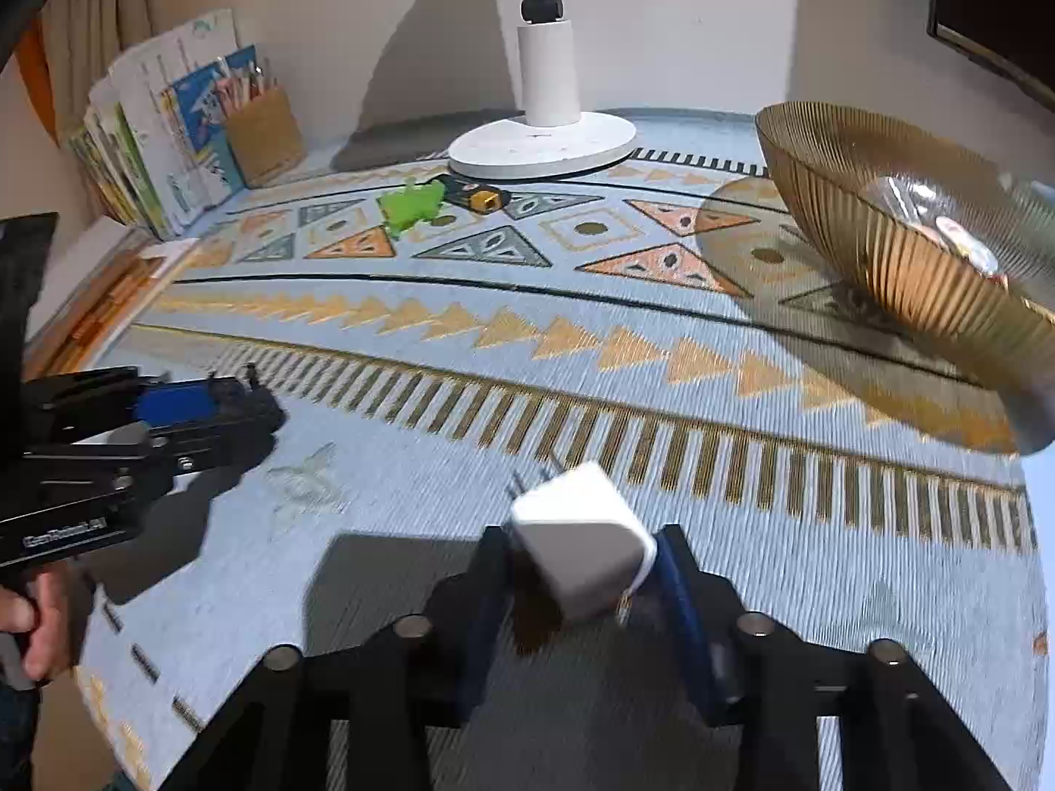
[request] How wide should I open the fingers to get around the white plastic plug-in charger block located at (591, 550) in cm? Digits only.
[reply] 2.6
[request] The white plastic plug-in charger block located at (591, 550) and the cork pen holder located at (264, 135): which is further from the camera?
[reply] cork pen holder
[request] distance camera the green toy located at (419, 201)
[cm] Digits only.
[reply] 25.7
